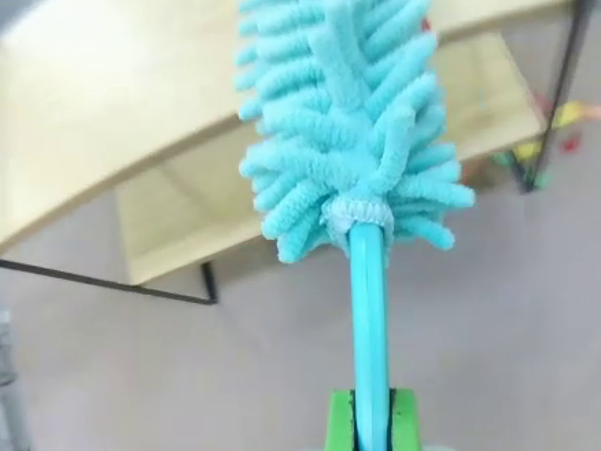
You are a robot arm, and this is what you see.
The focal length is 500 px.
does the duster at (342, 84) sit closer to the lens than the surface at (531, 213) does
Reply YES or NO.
YES
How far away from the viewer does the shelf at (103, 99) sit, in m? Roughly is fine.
0.28
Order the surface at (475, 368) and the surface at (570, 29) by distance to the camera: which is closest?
surface at (570, 29)
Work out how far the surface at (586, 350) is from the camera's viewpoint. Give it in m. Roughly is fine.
0.45
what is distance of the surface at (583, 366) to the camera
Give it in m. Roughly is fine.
0.45
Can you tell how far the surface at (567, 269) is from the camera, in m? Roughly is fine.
0.48
